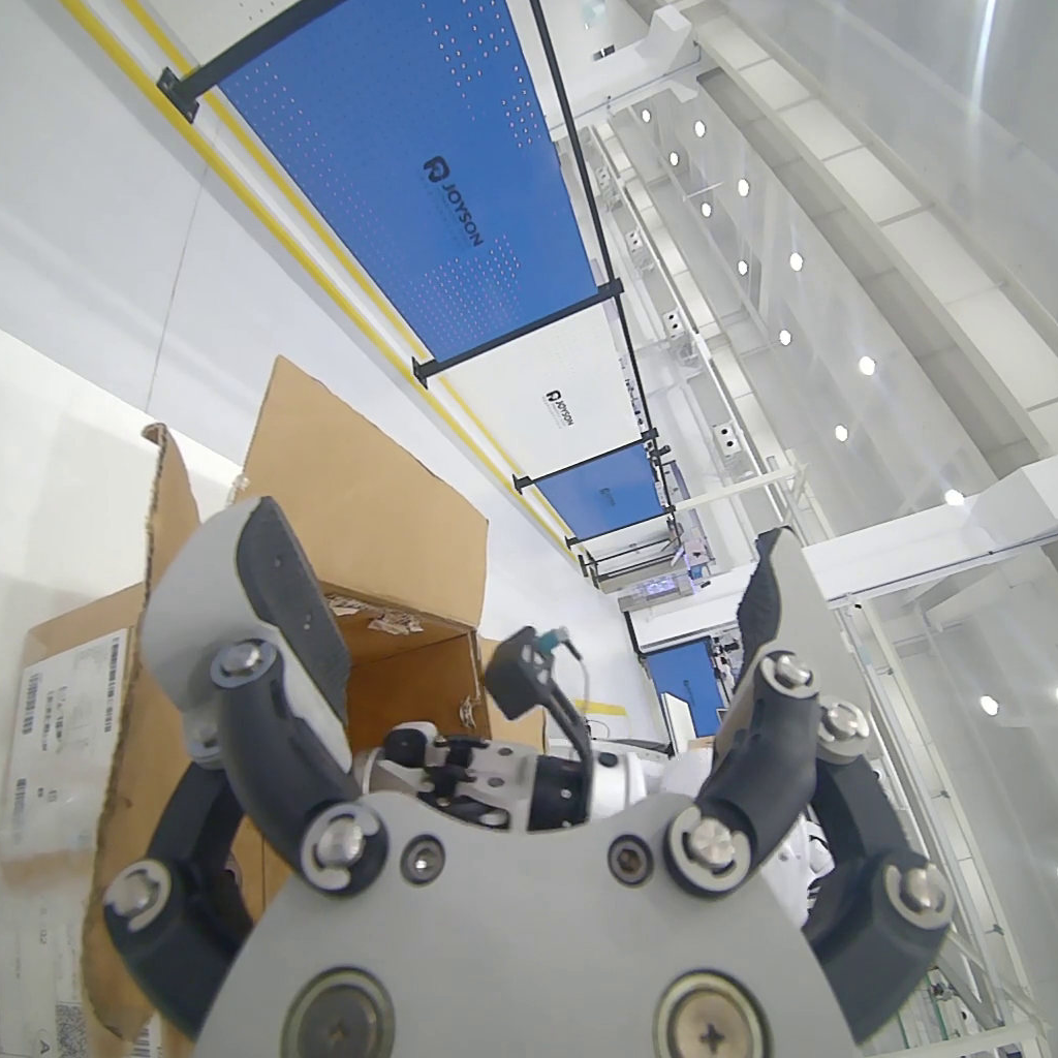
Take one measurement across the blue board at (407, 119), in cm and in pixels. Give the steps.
Physical size: about 134.5 cm
Edges: (343, 3), (521, 325)
Apparent size = sqrt((521 - 343)^2 + (325 - 3)^2) = 368 px
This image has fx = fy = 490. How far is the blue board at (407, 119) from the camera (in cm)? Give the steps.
Distance = focal length * physical size / apparent size = 490 * 134.5 / 368 = 179.1 cm
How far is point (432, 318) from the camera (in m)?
2.409
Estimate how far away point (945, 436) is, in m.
5.553
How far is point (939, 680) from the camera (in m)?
6.203
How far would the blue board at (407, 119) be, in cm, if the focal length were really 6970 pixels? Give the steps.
Distance = focal length * physical size / apparent size = 6970 * 134.5 / 368 = 2547.5 cm
